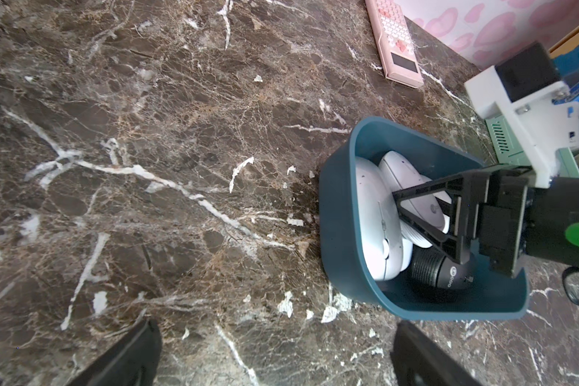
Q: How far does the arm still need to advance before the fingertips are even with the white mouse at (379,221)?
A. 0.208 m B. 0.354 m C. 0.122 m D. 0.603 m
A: C.
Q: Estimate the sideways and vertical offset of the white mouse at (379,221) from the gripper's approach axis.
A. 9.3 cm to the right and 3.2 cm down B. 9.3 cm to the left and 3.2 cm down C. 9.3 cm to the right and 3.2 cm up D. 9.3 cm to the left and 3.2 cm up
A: A.
